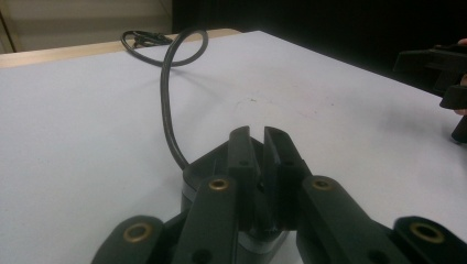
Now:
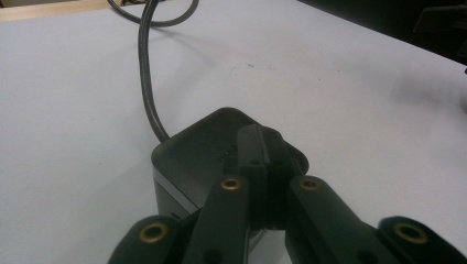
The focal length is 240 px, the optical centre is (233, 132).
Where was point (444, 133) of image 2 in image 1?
[431, 159]
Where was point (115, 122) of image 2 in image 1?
[135, 151]
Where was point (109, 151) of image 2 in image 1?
[131, 176]
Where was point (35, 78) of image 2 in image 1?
[62, 112]
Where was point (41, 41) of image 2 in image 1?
[66, 79]
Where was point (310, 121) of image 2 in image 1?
[309, 149]
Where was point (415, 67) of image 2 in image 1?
[400, 101]
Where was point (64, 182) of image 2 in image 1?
[92, 204]
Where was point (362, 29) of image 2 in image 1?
[350, 67]
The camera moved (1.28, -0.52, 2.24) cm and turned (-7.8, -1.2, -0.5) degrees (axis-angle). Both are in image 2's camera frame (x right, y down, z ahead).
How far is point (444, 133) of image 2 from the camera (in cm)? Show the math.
Match in image 1: (431, 159)
Lens distortion: small
Without the rotation = (431, 159) rotated by (7.8, 1.2, 0.5) degrees = (438, 128)
Parallax in x = 438 − 444 = -6 px, too small to triangulate
Estimated depth ≈ 26.0 cm
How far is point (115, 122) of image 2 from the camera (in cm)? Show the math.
Match in image 1: (135, 151)
Lens distortion: small
Without the rotation = (135, 151) rotated by (7.8, 1.2, 0.5) degrees = (141, 117)
Parallax in x = 141 − 115 = 26 px
Pixels from centre = 141 − 233 = -92 px
Depth = (focal length × move right − pixels from centre × move ahead) ÷ parallax = (240 × 1.28 − (-92) × 2.24) ÷ 26 = (307.2 − (-206.08)) ÷ 26 = 513.28 ÷ 26 = 19.7 cm
